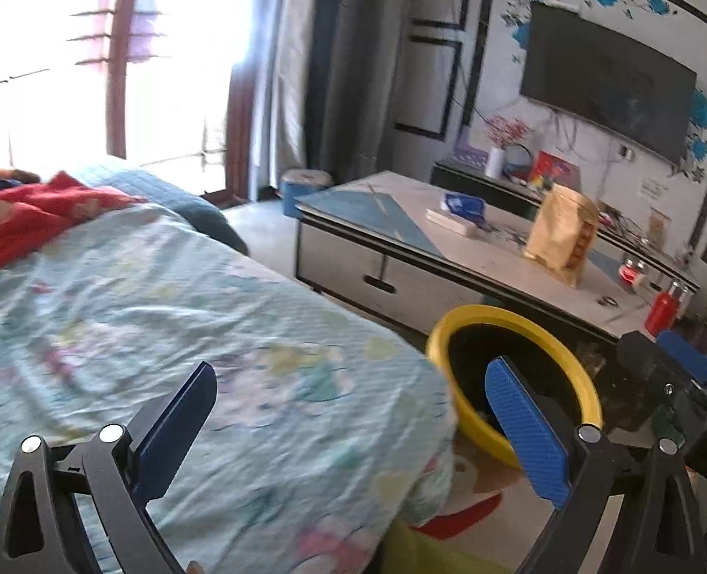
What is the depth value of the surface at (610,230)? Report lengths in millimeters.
Looks like 1543 millimeters.

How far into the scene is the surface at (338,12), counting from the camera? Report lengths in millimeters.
Roughly 1630 millimeters from the viewpoint.

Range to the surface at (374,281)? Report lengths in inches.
Approximately 37.9 inches.

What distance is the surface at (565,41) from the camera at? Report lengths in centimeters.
It's 135.3 centimeters away.

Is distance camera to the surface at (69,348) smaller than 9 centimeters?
no

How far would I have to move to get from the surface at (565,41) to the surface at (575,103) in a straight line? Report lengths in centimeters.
Around 44.2 centimeters.

